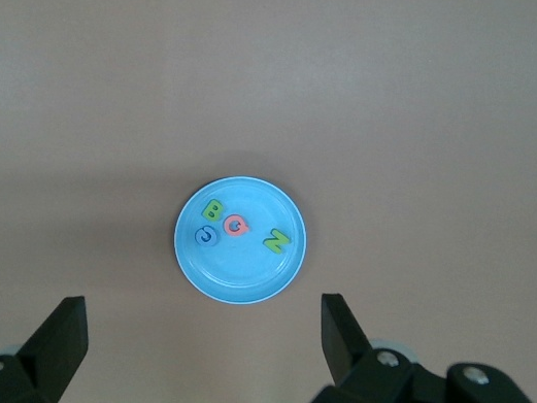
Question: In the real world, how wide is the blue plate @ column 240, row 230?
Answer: 197 mm

